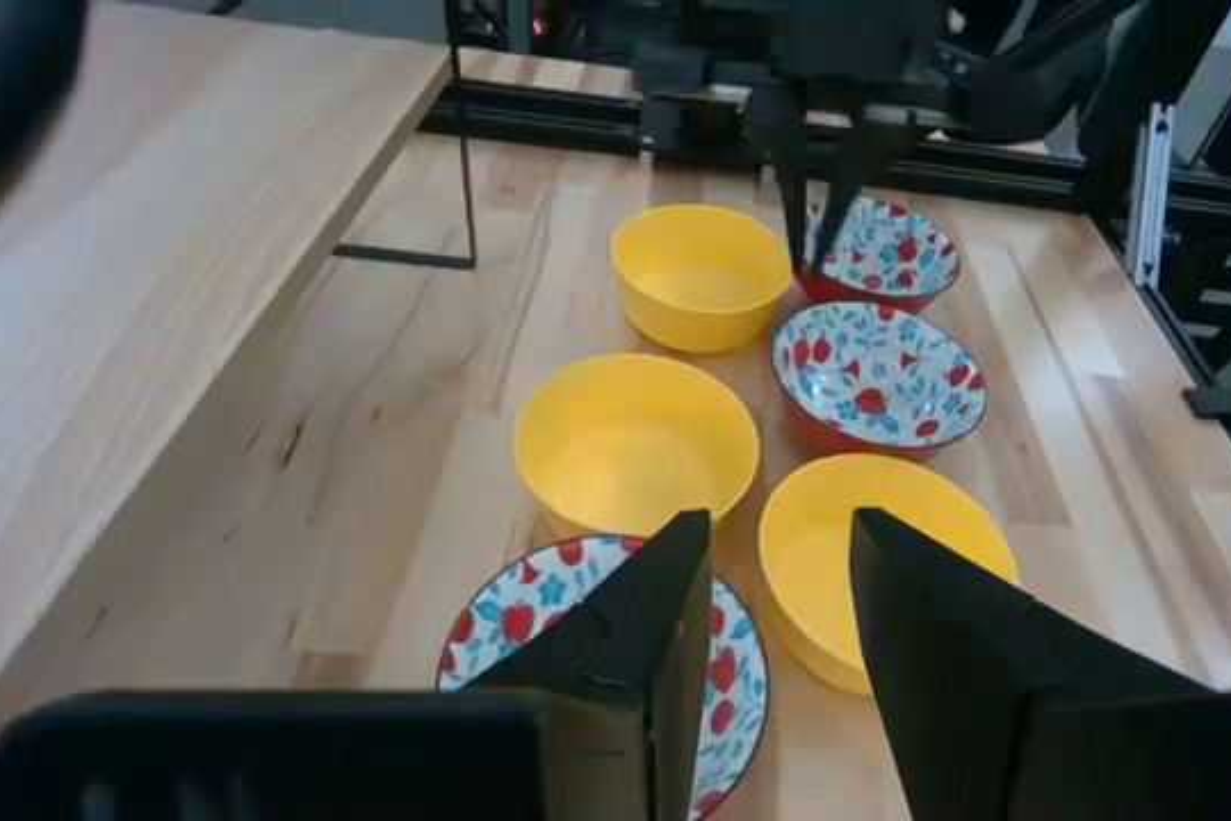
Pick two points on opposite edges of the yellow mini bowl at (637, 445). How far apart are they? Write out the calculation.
Actual span ≈ 11.9 cm
Edge pixels: (516, 444), (757, 444)
Apparent span = 757 - 516 = 241 px
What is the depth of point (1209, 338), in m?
0.774
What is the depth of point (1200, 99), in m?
3.061
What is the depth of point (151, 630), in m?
0.312
